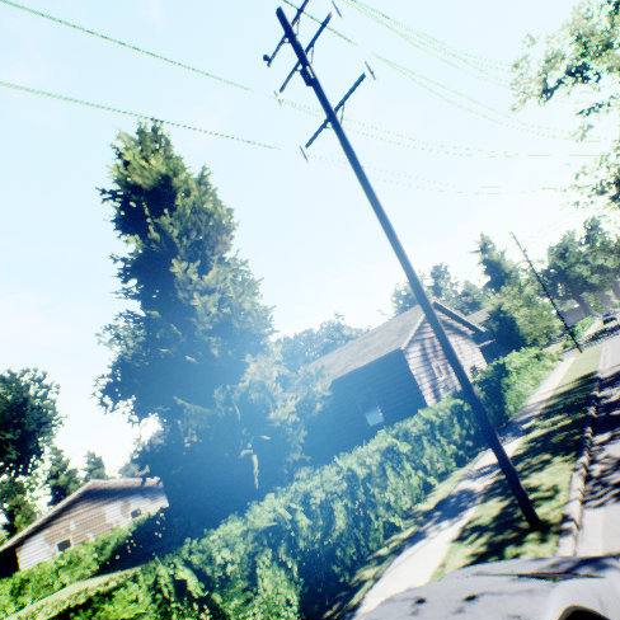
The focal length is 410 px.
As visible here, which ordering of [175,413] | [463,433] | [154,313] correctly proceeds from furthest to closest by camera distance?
[175,413] → [154,313] → [463,433]

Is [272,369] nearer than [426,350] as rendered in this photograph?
Yes

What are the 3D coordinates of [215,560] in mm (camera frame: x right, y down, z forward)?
(-1395, 3721, 5921)

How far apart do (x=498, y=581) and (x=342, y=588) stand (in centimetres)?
572

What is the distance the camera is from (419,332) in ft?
63.3

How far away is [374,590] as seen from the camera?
6782mm

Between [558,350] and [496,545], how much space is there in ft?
175

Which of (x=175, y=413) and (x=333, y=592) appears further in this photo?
(x=175, y=413)

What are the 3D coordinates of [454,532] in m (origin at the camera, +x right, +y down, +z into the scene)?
(2.82, 4.36, 7.76)

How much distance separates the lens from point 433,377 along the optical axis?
18.0 meters

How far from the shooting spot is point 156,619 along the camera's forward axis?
5.04m

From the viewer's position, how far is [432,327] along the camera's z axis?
7556 mm

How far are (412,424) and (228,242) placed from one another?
12.6 meters

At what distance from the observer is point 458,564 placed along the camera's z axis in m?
6.42

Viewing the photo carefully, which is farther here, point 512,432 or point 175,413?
point 175,413

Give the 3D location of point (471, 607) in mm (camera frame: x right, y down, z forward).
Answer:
(988, 1815, 2404)

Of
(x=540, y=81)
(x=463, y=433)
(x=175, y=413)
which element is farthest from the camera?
(x=540, y=81)

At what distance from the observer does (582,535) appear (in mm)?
5962

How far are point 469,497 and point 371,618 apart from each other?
7779 mm

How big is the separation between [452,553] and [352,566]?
216 centimetres

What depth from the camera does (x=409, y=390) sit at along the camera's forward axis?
55.0ft

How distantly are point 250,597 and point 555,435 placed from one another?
32.1ft

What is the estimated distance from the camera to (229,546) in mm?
6110
